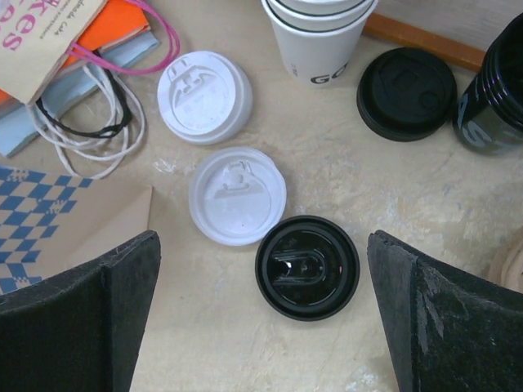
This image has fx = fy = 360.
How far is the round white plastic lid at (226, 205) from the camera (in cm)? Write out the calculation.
Physical size: about 9.4 cm
Endpoints: (201, 231), (271, 160)
Size in pixels = sqrt((271 - 201)^2 + (231 - 160)^2) = 100 px
Depth = focal length * physical size / size in pixels = 360 * 9.4 / 100 = 33.8 cm
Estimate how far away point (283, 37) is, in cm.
27.1
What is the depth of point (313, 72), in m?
0.32
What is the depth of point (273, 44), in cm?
36.8
